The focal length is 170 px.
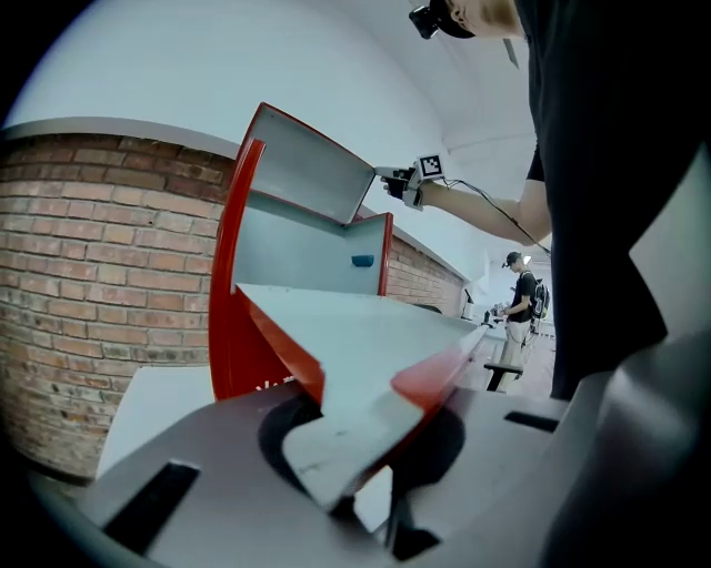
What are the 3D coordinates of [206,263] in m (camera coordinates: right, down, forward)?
(-0.464, -0.064, 0.417)

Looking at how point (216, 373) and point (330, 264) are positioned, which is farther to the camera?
point (330, 264)

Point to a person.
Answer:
[523, 294]

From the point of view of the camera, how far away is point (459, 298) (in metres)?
2.62

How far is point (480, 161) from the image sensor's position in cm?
181.4

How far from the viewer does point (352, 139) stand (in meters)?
0.60

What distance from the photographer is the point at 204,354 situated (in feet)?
1.37

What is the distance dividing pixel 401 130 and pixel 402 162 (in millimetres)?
270

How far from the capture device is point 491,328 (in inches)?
71.40

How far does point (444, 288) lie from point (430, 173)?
186.3 centimetres

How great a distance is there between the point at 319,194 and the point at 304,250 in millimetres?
152

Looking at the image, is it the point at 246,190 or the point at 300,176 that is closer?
the point at 246,190

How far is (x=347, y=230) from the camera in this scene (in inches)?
19.47

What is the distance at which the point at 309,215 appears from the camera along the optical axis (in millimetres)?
424

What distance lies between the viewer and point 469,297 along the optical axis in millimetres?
2483

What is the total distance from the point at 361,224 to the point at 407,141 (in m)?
0.97

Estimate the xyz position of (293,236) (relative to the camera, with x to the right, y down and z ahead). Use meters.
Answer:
(-0.156, -0.119, 0.399)

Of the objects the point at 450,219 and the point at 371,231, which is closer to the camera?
the point at 371,231
